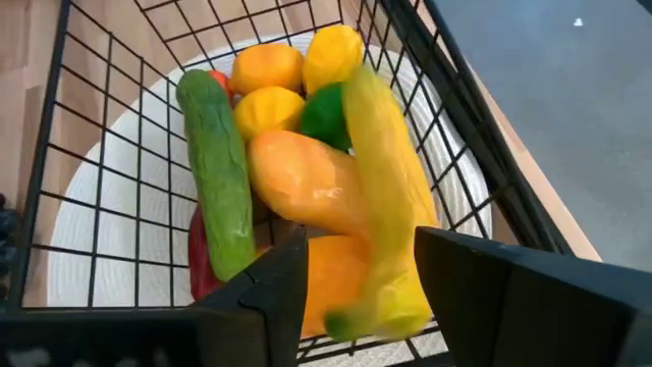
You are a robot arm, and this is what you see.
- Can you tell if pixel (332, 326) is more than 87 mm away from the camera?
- yes
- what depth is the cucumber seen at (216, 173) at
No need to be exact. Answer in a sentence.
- Its depth is about 203 mm.
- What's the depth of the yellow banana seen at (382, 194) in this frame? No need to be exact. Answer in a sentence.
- That's 190 mm.
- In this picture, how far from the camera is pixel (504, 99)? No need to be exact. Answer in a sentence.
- Its depth is about 1294 mm.
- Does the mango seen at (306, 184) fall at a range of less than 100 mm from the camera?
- no
